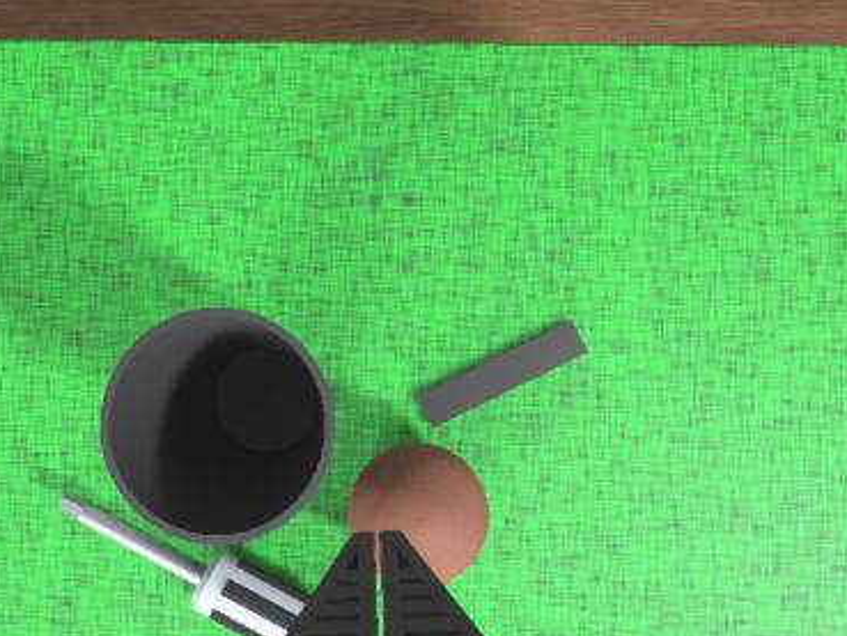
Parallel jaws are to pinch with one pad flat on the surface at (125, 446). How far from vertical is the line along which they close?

84°

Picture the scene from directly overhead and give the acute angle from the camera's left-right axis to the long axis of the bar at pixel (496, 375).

26°

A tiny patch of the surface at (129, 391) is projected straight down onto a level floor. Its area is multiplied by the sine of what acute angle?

6°

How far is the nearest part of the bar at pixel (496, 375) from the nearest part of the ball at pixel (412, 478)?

1.2 centimetres

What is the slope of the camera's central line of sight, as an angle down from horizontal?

87°

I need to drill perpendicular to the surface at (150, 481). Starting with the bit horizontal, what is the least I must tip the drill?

6°

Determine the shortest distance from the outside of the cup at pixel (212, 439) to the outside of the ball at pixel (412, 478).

2.1 centimetres

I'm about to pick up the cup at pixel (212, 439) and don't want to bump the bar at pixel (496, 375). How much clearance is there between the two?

3.9 centimetres

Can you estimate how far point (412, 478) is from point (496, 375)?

7.1 centimetres

